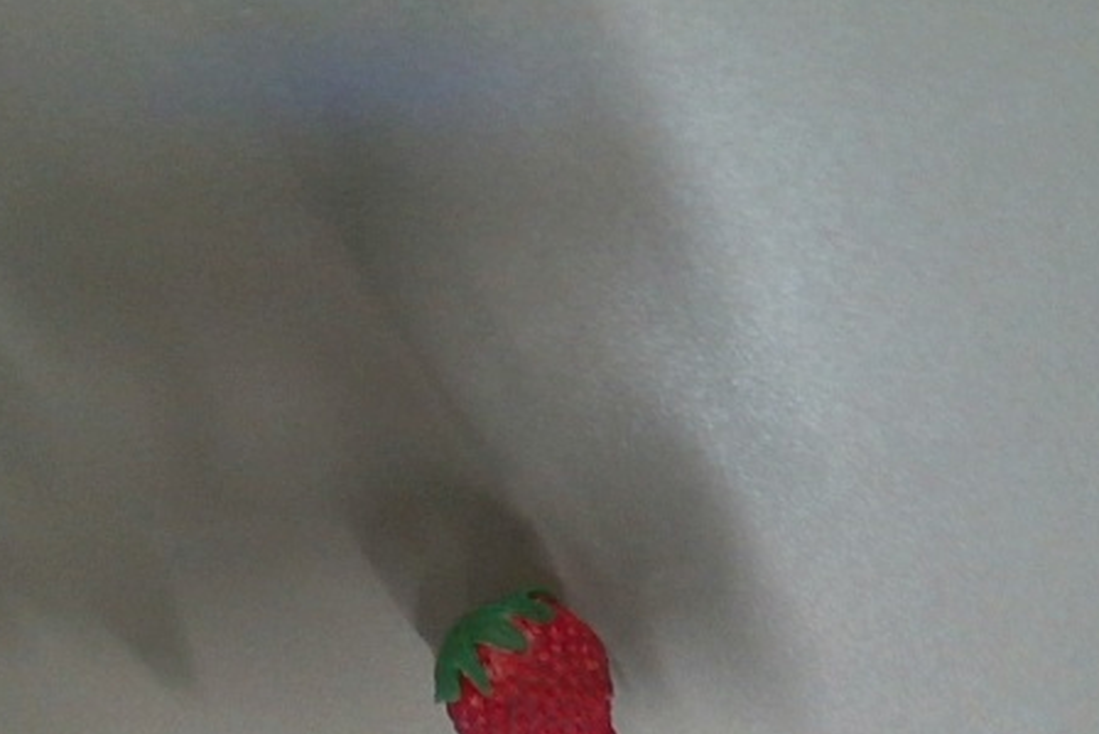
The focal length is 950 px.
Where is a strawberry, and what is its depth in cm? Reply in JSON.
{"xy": [521, 666], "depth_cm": 16.4}
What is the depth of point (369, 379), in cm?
16.9
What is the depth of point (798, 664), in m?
0.18
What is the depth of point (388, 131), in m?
0.16
